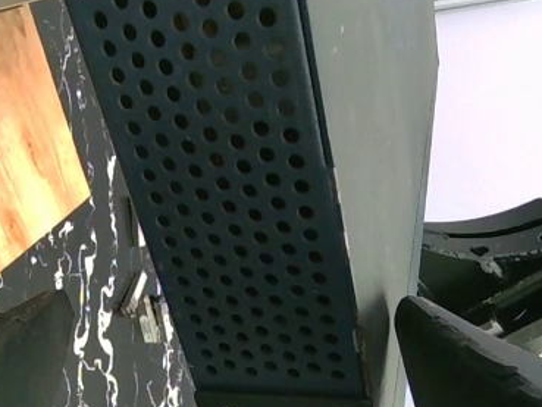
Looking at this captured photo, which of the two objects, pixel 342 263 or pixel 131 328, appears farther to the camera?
pixel 131 328

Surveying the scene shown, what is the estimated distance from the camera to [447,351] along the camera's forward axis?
112 millimetres

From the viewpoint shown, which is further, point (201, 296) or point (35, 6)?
point (35, 6)

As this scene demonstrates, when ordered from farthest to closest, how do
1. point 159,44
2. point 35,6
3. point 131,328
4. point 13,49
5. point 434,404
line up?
point 131,328, point 35,6, point 13,49, point 434,404, point 159,44

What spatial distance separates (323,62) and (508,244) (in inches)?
9.38

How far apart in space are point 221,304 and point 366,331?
31mm

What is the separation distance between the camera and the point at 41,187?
0.469m

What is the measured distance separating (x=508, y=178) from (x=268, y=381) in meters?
0.888

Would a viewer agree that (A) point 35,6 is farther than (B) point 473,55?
No

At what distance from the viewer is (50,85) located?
1.607ft

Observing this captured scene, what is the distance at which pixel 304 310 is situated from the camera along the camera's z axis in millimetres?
118

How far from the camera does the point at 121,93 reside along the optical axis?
105 mm

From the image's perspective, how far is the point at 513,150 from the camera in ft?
3.042

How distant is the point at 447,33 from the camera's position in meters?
0.965

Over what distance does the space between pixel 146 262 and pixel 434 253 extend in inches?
16.48

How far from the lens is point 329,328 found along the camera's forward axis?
0.117 m

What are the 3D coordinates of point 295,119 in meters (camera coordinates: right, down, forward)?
(0.004, -0.014, 0.098)

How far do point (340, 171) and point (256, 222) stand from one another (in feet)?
0.061

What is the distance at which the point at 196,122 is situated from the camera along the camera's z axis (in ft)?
0.339

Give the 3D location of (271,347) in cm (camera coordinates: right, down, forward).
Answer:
(0.0, 3.1, 12.3)

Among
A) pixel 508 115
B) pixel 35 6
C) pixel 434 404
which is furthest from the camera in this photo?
pixel 508 115

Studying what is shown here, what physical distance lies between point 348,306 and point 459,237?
0.223 m

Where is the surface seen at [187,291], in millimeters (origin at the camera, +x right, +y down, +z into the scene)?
(-18, 19, 123)
